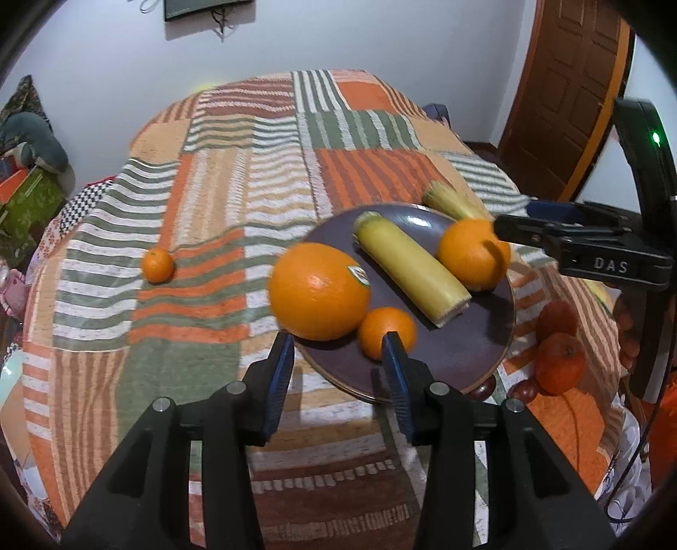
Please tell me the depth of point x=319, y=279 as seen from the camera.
About 147 millimeters

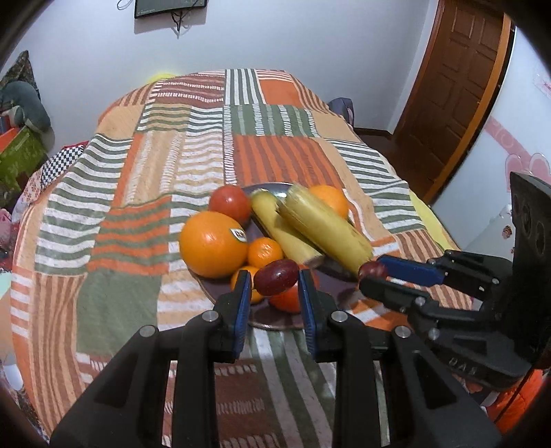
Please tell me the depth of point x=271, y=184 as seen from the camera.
About 292 millimeters

